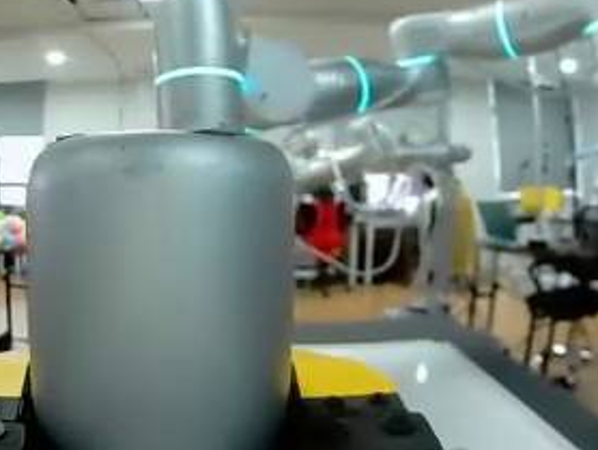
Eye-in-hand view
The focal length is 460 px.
Query: What is the distance between the camera and the point at (119, 317)?
Result: 6.9cm
Query: Estimate, in the real 3D scene, the distance from the point at (119, 317) to the point at (418, 97).
Result: 77.8cm
Query: The point at (80, 203) and the point at (50, 106): which of them is farther from the lens?
Result: the point at (50, 106)
Query: When you look at this picture and think about how far things are from the camera, which would you say is nearer, the point at (13, 31) or the point at (188, 89)?
Result: the point at (188, 89)
Query: I want to know how far the point at (239, 410) is from the camera.
Result: 7.8cm
Query: How far does the camera sit from the point at (418, 97)?
Result: 77.0cm
